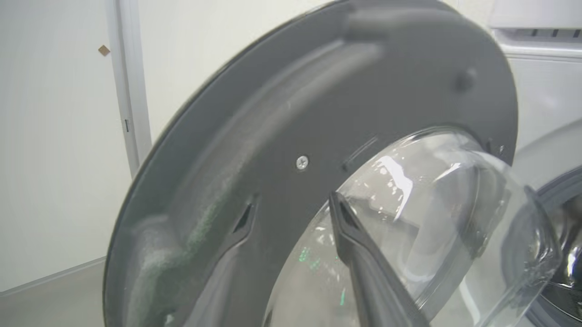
<question>Figure out whether the surface at (530, 127) or the surface at (61, 286) is nearer the camera. Answer in a sentence.</question>
<answer>The surface at (530, 127) is nearer.</answer>
<question>What's the distance from my viewpoint to the surface at (528, 146)? Tell me briefly.</question>
<answer>32.7 centimeters from the camera.</answer>
<question>From the camera, how far is the surface at (97, 304)? Answer in a sentence.</question>
<answer>Its depth is about 59.4 centimeters.</answer>
<question>How much distance separates the camera from the surface at (62, 314)? Tell me briefly.</question>
<answer>55.2 centimeters from the camera.</answer>
<question>Roughly how far is the surface at (97, 304) from the surface at (528, 146) in the actual scene? Tell me briefly.</question>
<answer>Estimated: 103.5 centimeters.</answer>
<question>So how far is the surface at (530, 127) from the surface at (61, 286)? Answer in a sentence.</question>
<answer>My estimate is 116.6 centimeters.</answer>
